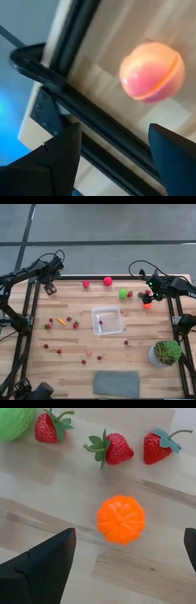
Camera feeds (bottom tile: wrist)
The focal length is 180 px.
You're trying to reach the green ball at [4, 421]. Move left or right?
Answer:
left
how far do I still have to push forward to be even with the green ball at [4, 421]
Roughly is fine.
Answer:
9 cm
